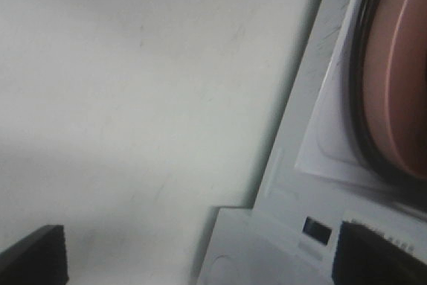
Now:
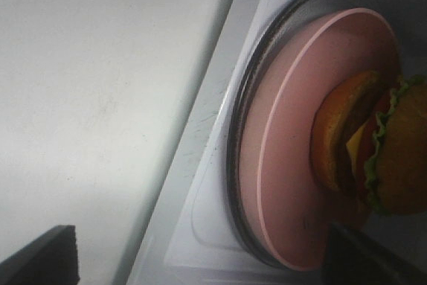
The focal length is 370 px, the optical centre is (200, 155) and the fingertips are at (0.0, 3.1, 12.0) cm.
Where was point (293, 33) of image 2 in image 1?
out of view
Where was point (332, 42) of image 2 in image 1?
out of view
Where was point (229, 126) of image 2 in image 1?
[351, 41]
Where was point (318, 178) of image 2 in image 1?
out of view
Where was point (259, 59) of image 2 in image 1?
out of view
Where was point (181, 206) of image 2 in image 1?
[309, 117]
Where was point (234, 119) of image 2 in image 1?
[357, 32]
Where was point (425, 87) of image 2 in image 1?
out of view
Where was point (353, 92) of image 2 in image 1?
out of view
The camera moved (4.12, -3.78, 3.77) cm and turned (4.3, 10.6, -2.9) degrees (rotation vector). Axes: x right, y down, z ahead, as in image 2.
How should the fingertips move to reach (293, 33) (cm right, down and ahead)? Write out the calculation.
Same point in image 1: out of view, so can't triangulate
Depth ≈ 28.1 cm
Right of the camera = (x − centre x) × depth / focal length = (293 − 200) × 28.1 / 370 = 7.1 cm
Down from the camera = (y − centre y) × depth / focal length = (33 − 155) × 28.1 / 370 = -9.3 cm
Offset = (right, down, depth) − fingertips = (7.1, -9.3, 28.1) − (0.0, 3.1, 12.0) = (7.1, -12.4, 16.1) cm
Between the fingers? no
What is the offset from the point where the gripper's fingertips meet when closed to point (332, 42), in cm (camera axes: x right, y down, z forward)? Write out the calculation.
Same point in image 1: out of view, so can't triangulate
Depth ≈ 30.1 cm
Right of the camera ≈ 10.6 cm
Down from the camera ≈ -9.1 cm
Offset = (right, down, depth) − fingertips = (10.6, -9.1, 30.1) − (0.0, 3.1, 12.0) = (10.6, -12.2, 18.1) cm
Between the fingers? no
